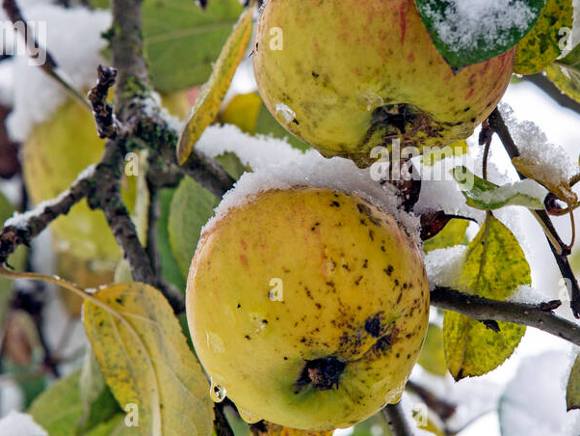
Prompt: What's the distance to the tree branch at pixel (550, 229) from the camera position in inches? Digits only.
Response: 13.7

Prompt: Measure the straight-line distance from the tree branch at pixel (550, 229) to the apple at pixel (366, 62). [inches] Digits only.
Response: 2.9

